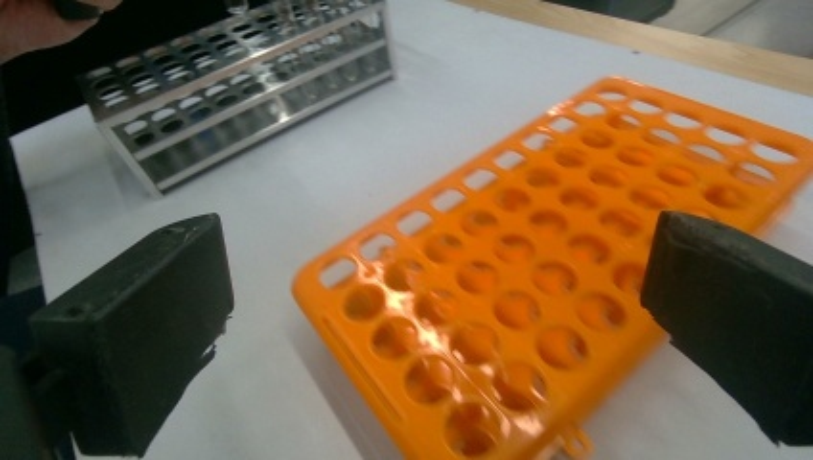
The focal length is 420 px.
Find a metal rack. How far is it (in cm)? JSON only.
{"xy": [165, 119], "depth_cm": 32.6}
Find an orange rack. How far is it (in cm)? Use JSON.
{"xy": [484, 324], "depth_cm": 16.4}
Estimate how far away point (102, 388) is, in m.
0.057
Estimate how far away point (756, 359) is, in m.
0.065
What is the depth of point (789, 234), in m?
0.227
